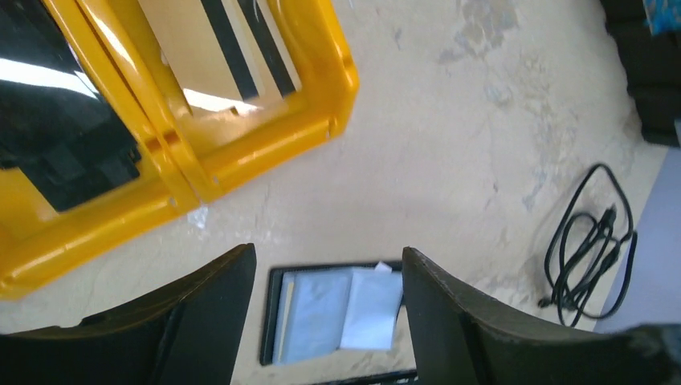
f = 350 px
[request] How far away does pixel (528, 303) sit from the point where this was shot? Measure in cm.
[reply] 54.2
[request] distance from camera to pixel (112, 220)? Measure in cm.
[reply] 20.7
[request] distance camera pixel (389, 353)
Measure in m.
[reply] 0.423
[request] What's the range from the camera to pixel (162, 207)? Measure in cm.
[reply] 21.8
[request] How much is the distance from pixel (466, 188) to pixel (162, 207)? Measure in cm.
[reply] 32.0
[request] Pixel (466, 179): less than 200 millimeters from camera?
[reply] No.
